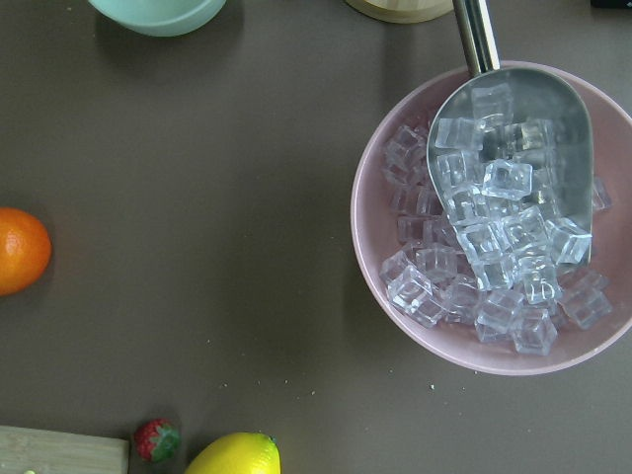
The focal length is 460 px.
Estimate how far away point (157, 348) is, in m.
0.390
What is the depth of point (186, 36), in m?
0.411
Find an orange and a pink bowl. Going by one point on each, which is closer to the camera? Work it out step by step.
Orange: pixel (25, 241), depth ≈ 36.4 cm
Pink bowl: pixel (455, 343), depth ≈ 31.9 cm
Depths: 31.9 < 36.4
Closer to the camera: pink bowl
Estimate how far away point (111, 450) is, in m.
0.370
